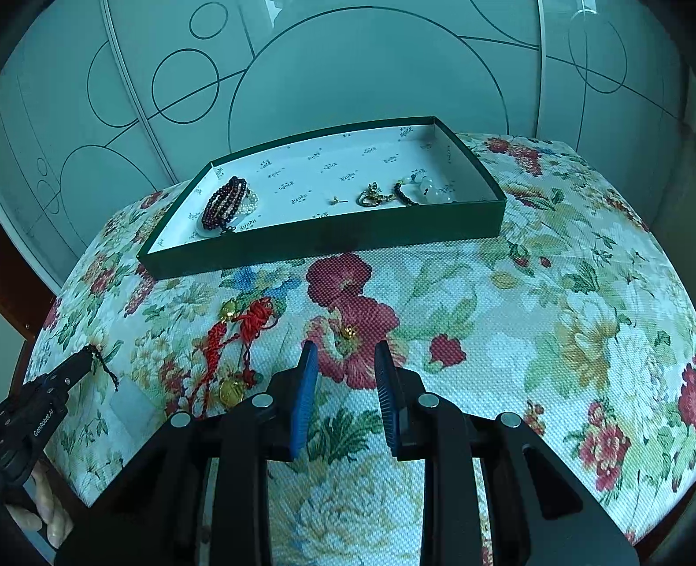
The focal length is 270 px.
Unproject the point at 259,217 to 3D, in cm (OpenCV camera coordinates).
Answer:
(-9.1, -6.7, 26.3)

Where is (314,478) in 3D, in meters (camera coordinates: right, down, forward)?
(-0.016, 0.097, 0.109)

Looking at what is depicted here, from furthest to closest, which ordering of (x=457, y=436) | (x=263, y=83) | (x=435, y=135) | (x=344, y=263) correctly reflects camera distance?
(x=263, y=83), (x=435, y=135), (x=344, y=263), (x=457, y=436)

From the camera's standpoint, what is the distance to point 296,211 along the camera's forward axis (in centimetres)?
25.6

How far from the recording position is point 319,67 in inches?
12.29

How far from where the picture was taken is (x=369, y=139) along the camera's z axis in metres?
0.325

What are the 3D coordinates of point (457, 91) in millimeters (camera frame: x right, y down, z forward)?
(172, -301, 325)

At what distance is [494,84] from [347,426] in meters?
0.491

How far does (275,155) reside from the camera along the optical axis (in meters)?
0.342

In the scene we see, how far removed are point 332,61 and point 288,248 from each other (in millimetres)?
320

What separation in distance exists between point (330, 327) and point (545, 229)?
0.200m

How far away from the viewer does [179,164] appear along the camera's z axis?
43.7 cm

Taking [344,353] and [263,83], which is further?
[263,83]

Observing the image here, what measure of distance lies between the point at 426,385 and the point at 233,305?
0.462 feet

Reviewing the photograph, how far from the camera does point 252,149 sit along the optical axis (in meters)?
0.334

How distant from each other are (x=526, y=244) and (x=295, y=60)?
0.396 meters

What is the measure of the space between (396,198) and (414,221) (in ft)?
0.228

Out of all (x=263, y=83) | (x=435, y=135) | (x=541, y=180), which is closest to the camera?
(x=541, y=180)

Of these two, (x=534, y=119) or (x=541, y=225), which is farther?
(x=534, y=119)

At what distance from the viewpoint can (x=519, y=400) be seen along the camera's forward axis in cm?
11.4

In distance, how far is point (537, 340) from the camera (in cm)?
13.3

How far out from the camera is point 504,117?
34.3 centimetres

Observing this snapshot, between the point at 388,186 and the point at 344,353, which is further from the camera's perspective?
the point at 388,186
